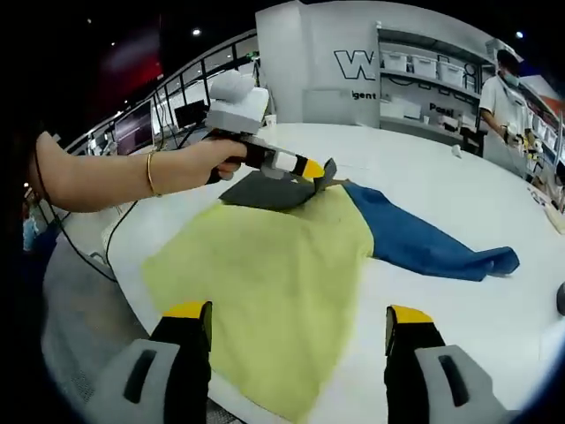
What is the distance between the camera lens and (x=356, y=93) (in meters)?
2.033

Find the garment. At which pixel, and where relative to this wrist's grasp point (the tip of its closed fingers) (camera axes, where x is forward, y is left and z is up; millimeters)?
(282, 274), offset (120, 23, -20)

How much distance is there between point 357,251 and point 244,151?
0.683 feet

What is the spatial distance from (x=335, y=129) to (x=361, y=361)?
99.4cm

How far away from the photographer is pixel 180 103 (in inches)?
145.82

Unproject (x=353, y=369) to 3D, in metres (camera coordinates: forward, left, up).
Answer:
(0.138, -0.064, -0.156)

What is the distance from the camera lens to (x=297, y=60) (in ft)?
6.106

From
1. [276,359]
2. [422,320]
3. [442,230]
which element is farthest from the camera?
[442,230]

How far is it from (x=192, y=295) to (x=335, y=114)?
63.49 inches

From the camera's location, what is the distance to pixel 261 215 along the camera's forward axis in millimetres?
353

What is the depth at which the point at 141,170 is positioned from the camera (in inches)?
6.39

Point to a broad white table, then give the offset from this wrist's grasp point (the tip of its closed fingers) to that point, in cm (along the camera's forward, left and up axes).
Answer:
(441,194), offset (22.6, -36.8, 11.8)

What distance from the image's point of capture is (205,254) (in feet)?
0.950

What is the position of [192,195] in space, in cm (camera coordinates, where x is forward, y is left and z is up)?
(46.9, 28.3, 6.8)

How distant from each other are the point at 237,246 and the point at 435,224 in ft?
1.222

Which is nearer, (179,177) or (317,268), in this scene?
(179,177)

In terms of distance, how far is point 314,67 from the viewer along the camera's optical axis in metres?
1.975

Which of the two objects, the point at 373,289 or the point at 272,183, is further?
the point at 272,183

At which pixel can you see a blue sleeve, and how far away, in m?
(433, 243), 0.243 m

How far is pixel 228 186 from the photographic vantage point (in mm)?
477
